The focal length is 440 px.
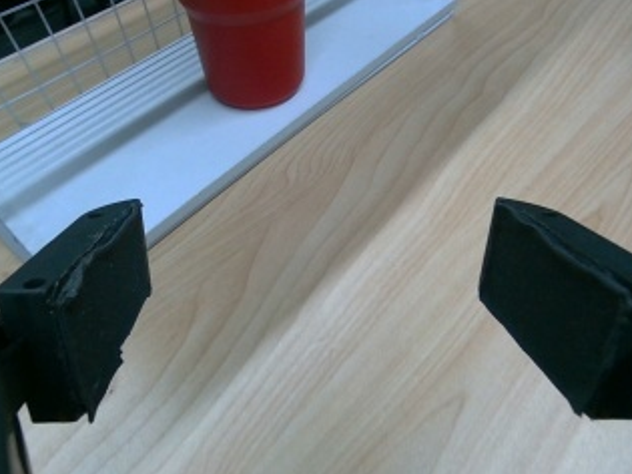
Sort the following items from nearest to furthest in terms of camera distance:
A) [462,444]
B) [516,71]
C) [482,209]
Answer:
[462,444] < [482,209] < [516,71]

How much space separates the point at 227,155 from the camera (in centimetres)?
28.4

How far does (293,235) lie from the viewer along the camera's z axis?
0.257 metres

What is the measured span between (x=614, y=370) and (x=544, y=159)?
25.0 centimetres

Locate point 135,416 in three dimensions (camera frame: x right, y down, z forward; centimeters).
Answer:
(-8.4, 8.4, 19.6)

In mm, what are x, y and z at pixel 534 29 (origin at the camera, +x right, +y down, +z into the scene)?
(189, -180, 389)

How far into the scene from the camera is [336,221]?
26.3 centimetres

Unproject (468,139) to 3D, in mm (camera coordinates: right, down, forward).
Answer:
(103, -66, 304)

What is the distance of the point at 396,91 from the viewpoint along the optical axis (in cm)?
33.8

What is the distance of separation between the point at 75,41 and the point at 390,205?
352 millimetres

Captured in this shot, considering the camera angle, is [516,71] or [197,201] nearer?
[197,201]

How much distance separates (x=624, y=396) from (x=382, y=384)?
0.451 feet

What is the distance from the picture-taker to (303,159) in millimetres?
295

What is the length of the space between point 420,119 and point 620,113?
5.48 inches

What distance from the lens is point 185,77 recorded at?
13.38 inches

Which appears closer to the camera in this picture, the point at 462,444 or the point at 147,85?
the point at 462,444

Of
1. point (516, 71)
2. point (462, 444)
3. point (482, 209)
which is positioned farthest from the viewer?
point (516, 71)

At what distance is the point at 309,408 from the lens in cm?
19.8

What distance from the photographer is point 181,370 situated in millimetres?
209

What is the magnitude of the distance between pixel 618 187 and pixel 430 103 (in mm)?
132

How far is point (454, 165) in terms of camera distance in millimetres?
289

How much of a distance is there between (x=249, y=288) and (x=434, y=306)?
3.83 inches

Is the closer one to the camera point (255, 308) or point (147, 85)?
point (255, 308)
